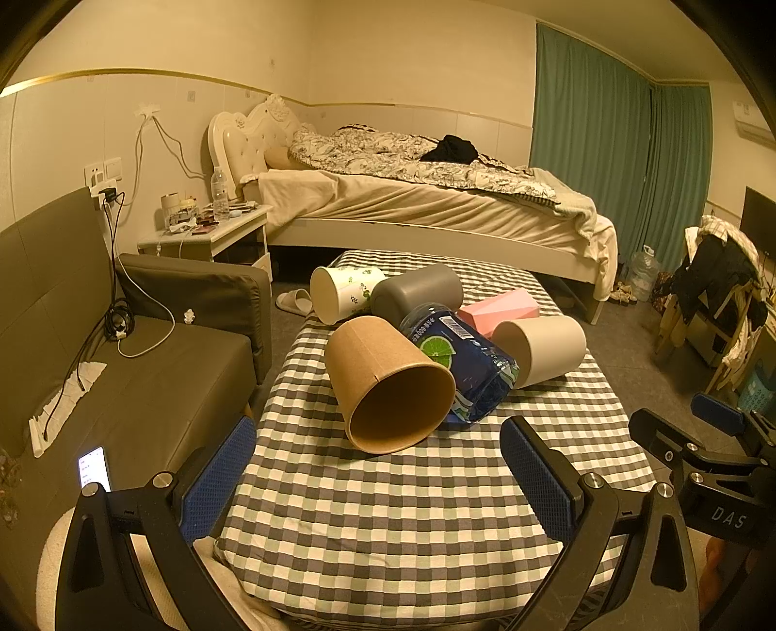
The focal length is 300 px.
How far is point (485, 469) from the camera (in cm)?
21.1
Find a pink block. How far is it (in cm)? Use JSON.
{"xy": [486, 314], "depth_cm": 31.1}
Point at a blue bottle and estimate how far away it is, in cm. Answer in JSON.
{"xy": [483, 371], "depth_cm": 22.2}
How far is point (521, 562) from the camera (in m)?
0.142
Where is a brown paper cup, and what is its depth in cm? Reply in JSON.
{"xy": [394, 395], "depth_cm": 25.7}
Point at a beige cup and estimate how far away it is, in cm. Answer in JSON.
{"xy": [340, 292], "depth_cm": 32.7}
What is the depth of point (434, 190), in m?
1.168
